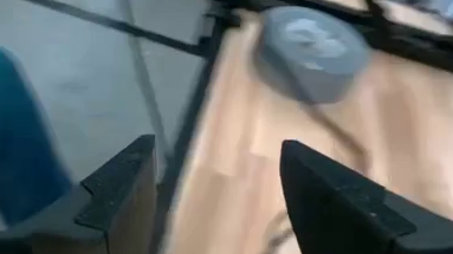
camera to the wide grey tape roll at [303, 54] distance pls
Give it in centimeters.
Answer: It's 43.6 cm away.
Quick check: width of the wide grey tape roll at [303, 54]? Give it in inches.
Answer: I'd put it at 4.9 in.
